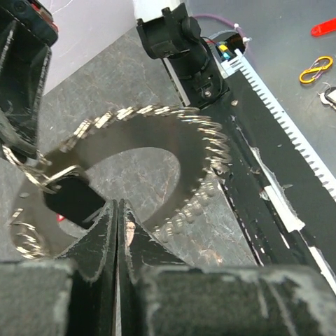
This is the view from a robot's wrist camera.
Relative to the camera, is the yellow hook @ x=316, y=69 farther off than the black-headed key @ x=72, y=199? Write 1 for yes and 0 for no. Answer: 1
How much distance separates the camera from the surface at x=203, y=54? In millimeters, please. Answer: Somewhere near 555 mm.
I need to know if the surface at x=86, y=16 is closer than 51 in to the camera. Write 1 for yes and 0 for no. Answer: 1
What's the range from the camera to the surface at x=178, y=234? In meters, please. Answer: Close to 0.473 m.
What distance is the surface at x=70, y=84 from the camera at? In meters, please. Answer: Its depth is about 0.799 m.
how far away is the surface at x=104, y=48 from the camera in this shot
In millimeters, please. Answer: 827 mm, roughly.
